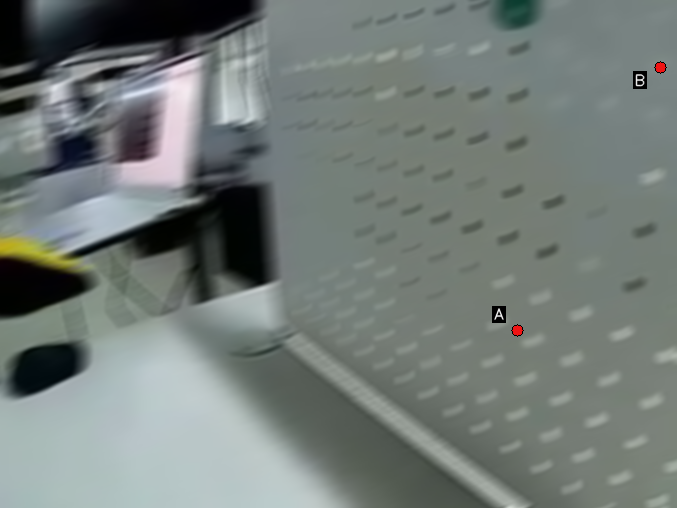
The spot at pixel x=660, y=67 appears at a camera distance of 15.6 cm.
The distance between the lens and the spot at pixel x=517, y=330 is 25.1 cm.
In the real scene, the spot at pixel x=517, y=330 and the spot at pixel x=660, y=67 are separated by 16.3 cm, point to point.
